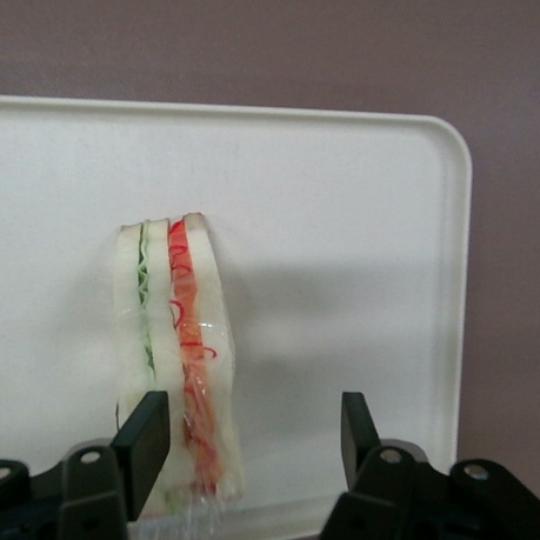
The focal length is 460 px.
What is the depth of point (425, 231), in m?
0.295
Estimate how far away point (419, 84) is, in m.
0.282
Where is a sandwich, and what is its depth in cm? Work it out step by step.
Pixel: (177, 353)
Edge pixels: (165, 220), (184, 514)
Size in pixels = √((184 - 165)² + (514 - 220)²) = 295 px
Physical size ≈ 14.1 cm
Distance = focal length · physical size / size in pixels = 460 · 14.1 / 295 = 22.0 cm
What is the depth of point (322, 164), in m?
0.272
